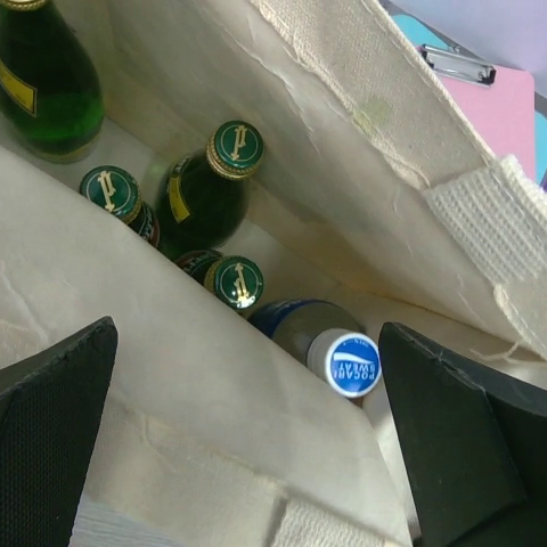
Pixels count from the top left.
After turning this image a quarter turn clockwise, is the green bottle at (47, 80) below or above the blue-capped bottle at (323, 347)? above
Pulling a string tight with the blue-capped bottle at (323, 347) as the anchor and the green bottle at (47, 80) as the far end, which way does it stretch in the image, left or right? left
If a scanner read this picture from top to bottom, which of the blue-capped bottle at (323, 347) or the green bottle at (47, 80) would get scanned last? the blue-capped bottle
